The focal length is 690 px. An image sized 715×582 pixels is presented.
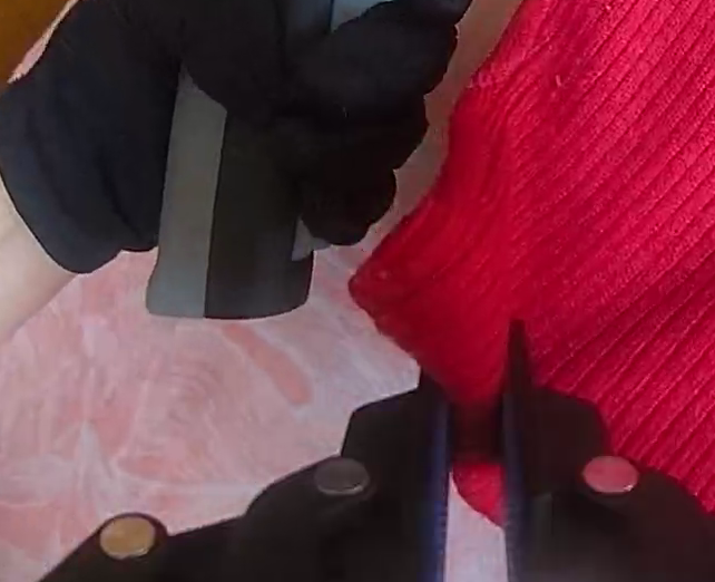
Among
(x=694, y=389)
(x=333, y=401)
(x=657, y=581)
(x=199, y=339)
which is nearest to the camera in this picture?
(x=657, y=581)

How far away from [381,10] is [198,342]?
0.18 metres

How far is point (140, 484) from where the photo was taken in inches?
10.86

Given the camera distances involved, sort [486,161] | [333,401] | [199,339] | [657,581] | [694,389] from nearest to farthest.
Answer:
[657,581] < [694,389] < [486,161] < [333,401] < [199,339]

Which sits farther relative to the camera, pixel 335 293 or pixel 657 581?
pixel 335 293

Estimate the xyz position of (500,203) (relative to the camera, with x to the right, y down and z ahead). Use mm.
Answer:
(28, -17, 130)

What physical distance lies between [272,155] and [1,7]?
61.91 inches

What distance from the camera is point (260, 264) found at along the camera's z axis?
0.499 feet

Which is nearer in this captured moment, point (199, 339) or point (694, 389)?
point (694, 389)

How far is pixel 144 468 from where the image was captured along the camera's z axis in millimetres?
277

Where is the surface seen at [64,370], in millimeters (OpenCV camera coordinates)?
(-155, 46, 336)

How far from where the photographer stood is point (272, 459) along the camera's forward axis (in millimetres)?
236

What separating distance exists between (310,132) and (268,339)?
128 mm

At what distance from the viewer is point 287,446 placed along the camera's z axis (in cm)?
23.4

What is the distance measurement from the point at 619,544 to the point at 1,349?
41.1 centimetres

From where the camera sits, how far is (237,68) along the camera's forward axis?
0.431 ft

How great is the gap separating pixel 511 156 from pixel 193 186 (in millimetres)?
69

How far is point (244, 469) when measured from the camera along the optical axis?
0.796 ft

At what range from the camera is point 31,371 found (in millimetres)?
359

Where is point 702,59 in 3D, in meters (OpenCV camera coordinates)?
(0.062, -0.041, 0.107)

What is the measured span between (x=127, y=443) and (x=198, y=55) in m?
0.21

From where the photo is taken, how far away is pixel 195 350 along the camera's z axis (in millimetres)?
274
